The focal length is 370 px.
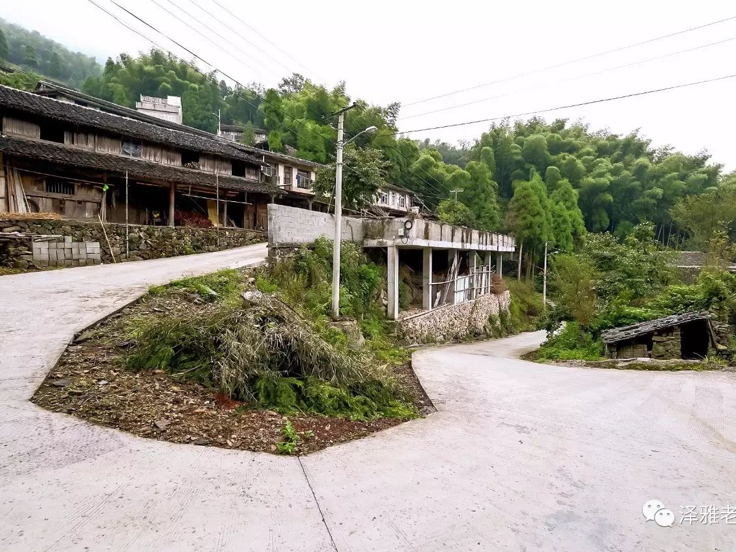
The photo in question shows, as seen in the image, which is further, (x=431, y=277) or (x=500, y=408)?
(x=431, y=277)

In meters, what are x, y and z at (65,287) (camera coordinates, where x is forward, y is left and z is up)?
(7.31, 5.89, -0.23)

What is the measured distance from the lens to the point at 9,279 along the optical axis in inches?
315

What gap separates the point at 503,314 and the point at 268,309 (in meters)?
19.6

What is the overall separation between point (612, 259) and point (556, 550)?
12.7 m

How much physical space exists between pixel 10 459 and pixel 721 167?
4621cm

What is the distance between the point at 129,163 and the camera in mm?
16102

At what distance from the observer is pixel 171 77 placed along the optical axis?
43.4m

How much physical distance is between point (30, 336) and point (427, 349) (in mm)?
8762

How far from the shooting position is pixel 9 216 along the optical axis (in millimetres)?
10438

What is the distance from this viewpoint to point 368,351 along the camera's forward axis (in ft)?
22.4

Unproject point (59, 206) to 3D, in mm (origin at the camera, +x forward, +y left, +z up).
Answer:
(14482, 11865, 2667)

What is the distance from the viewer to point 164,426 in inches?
124

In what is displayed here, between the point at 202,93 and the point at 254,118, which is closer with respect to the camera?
the point at 202,93

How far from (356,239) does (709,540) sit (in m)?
10.1

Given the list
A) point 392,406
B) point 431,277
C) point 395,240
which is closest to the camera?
point 392,406

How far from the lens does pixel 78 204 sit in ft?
49.2

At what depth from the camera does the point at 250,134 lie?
113ft

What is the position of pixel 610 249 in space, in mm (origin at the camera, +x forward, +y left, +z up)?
(12595, -8357, 910)

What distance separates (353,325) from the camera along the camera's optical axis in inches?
311

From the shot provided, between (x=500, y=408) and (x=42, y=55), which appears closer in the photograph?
(x=500, y=408)

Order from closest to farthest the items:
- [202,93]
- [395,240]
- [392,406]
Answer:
[392,406] → [395,240] → [202,93]

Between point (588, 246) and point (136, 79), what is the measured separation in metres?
49.8
